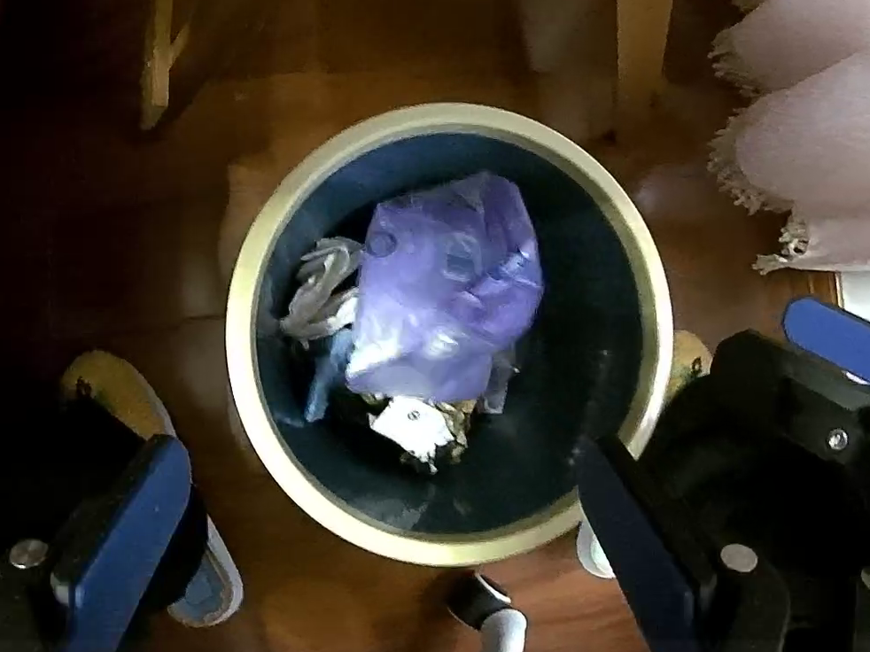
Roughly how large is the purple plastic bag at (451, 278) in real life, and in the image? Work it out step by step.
Real span: about 14.0 cm
Edge pixels: (435, 400), (465, 178)
Apparent span = sqrt((465 - 435)^2 + (400 - 178)^2) = 224 px
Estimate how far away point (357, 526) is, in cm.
24.8
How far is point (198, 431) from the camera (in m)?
0.482
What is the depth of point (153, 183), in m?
0.489
